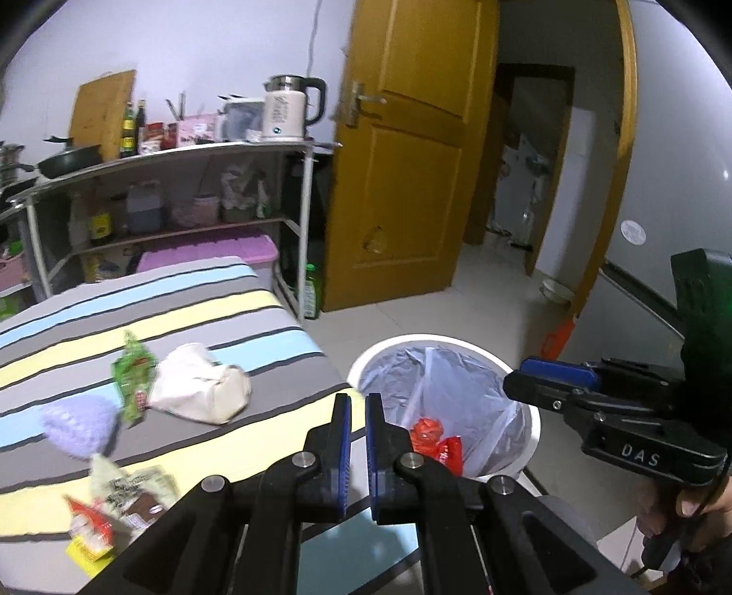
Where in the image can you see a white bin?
(532, 421)

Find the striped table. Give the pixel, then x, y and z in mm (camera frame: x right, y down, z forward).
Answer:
(269, 325), at (-111, 31, 326)

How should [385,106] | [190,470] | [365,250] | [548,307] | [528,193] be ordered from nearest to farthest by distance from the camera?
[190,470]
[385,106]
[365,250]
[548,307]
[528,193]

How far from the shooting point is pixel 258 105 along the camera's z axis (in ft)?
2.853

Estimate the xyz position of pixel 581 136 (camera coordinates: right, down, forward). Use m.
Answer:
(1.694, -1.336, 1.601)

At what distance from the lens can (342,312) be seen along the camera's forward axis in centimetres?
134.4

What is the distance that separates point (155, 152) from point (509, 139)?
10.404 feet

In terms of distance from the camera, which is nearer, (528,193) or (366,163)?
(366,163)

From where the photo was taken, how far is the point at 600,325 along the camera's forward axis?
499mm

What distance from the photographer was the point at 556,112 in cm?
224.0

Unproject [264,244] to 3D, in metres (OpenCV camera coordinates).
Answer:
(-0.394, -0.214, 1.092)

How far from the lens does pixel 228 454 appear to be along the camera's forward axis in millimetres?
177

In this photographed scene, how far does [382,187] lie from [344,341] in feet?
2.147

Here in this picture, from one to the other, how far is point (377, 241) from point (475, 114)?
2.797ft

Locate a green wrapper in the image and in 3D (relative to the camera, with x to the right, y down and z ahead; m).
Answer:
(133, 373), at (-0.188, 0.056, 0.177)

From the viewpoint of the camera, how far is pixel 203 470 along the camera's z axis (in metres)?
0.159

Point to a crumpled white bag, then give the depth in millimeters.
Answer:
(198, 387), 188 millimeters

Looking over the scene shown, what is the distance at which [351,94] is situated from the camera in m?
0.890

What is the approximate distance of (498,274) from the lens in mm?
2210

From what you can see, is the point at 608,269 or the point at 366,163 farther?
the point at 366,163

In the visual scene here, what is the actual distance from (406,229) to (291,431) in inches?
48.86
